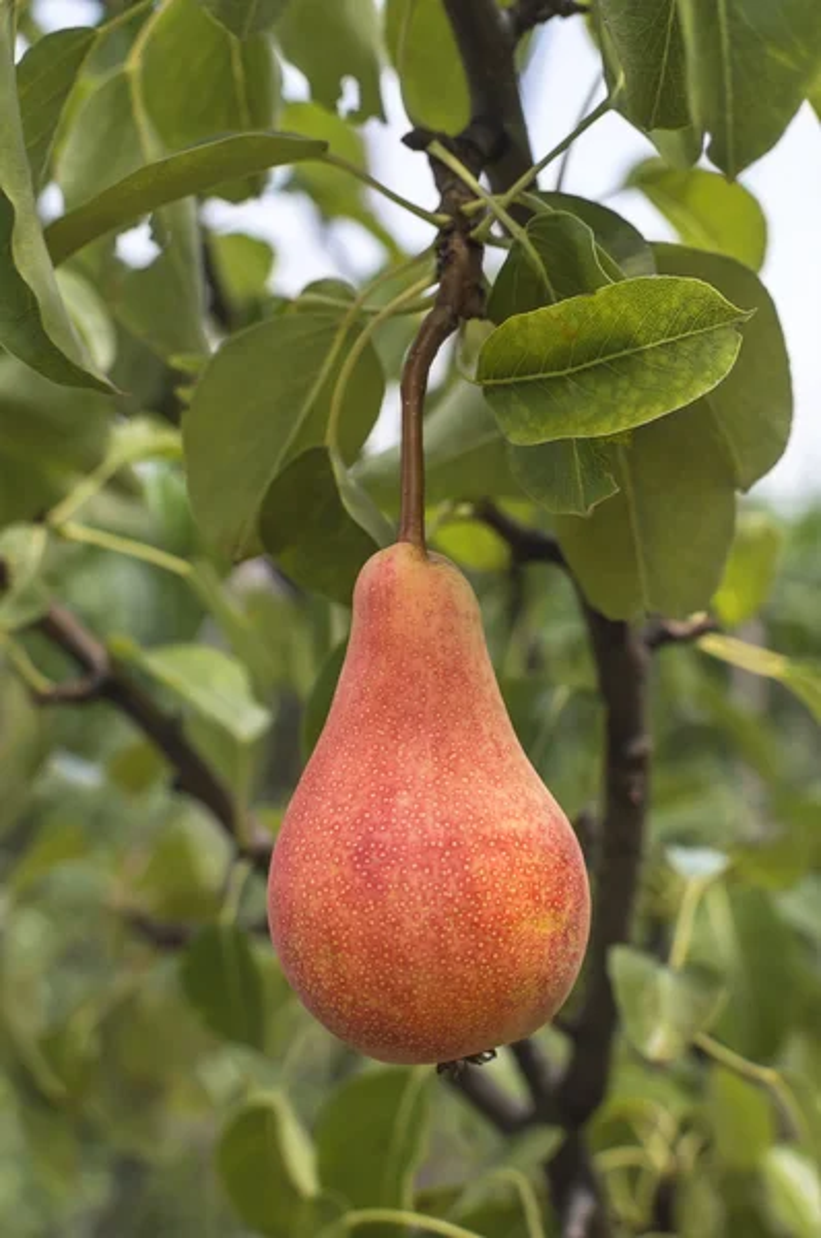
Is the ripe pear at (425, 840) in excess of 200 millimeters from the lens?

Yes.

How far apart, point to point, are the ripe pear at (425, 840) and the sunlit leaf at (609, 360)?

About 101 millimeters.

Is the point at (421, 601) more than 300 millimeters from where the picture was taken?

Yes.

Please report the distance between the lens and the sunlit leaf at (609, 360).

About 412 millimeters.

